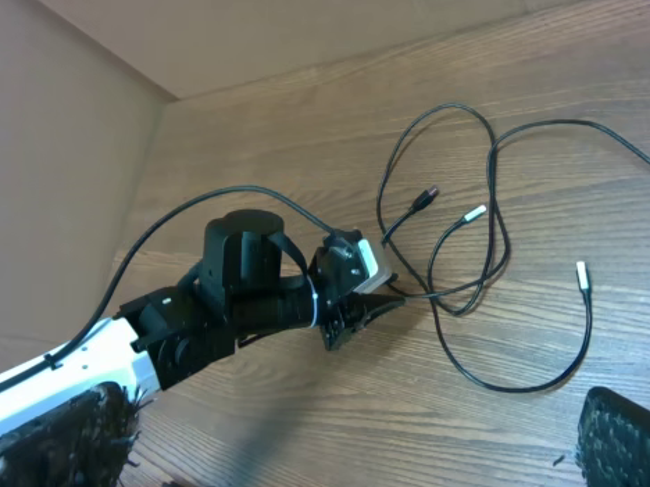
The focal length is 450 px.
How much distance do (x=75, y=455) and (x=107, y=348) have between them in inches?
13.16

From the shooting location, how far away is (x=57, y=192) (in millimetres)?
983

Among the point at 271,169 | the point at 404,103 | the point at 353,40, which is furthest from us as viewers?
the point at 271,169

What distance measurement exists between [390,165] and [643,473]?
0.609 metres

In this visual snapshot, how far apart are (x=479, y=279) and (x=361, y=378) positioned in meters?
0.199

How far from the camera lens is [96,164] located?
1.042m

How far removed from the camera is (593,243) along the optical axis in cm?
45.9

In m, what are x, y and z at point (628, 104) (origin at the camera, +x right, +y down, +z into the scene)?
(0.344, -0.158, 0.479)

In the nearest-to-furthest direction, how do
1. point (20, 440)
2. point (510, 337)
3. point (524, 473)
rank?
point (20, 440)
point (524, 473)
point (510, 337)

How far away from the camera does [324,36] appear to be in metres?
0.763

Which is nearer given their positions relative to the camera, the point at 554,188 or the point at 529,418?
the point at 529,418

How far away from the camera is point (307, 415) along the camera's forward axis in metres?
0.618

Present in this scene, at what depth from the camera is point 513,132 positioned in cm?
55.6

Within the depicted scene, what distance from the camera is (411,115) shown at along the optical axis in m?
0.666

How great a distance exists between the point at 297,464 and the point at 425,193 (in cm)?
40.1

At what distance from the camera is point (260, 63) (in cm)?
88.5

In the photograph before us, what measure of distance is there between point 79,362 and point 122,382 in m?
0.036

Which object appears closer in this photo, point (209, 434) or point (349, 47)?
point (209, 434)

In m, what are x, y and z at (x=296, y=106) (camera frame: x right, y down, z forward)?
(-0.051, -0.255, 0.839)

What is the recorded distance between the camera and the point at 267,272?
428 mm

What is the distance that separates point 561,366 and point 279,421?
38.6 centimetres

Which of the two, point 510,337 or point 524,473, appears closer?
point 524,473

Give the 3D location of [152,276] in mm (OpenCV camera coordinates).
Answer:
(-350, 68, 951)
